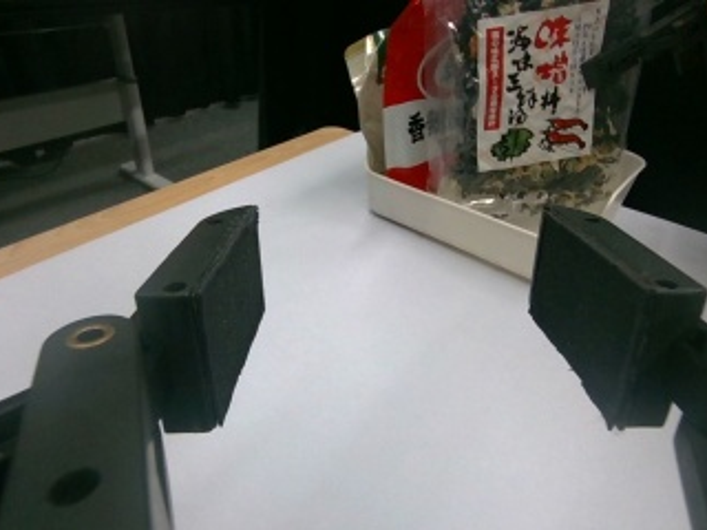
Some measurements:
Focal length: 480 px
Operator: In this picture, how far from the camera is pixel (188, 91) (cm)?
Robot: 244.0
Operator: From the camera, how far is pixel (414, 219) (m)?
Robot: 0.462
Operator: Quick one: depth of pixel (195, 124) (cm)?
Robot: 245.0
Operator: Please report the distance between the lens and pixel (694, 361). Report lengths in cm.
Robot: 7.1
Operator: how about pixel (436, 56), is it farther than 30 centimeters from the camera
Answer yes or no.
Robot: Yes
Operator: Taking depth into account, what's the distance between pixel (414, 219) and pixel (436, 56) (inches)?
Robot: 5.8
